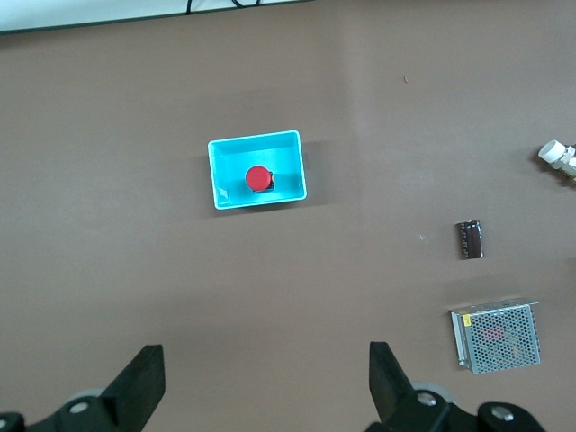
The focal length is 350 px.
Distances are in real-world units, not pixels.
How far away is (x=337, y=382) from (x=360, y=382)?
0.128 ft

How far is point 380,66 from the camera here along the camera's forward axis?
1.983ft

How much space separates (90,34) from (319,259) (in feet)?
1.889

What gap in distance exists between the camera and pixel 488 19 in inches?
23.55

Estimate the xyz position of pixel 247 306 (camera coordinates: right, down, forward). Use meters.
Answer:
(-0.075, 0.151, 0.609)

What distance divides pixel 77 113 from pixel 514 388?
2.969ft

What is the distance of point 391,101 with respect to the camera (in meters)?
0.603

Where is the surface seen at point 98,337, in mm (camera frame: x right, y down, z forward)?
(-343, 209, 618)

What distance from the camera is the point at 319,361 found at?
0.605 meters

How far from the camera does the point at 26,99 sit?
2.050 feet

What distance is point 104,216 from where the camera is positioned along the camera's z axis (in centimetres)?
61.9

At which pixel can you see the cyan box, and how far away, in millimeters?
[225,180], 599 millimeters

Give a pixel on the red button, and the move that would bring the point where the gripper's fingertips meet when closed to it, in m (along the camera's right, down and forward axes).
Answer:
[258, 178], offset (-0.038, -0.125, 0.367)

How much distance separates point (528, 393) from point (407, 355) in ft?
0.709

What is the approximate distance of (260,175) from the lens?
53.1cm

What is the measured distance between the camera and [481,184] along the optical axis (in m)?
0.598
